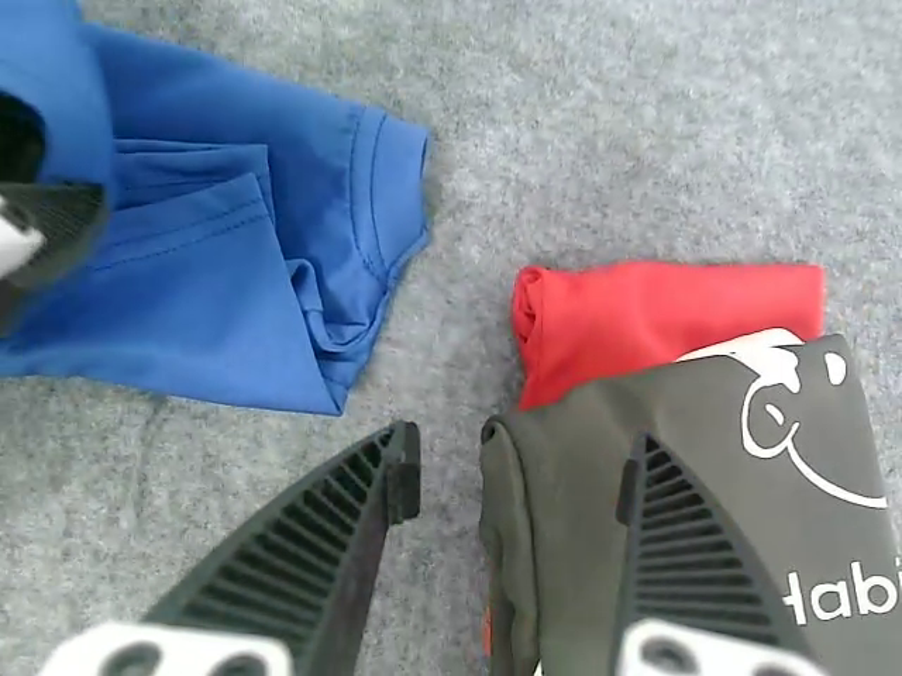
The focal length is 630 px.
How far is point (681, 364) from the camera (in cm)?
21.1
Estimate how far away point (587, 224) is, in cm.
28.0
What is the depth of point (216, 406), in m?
0.236
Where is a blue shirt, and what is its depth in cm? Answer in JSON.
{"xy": [212, 268], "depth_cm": 21.3}
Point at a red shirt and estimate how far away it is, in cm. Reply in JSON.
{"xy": [663, 318], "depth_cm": 25.8}
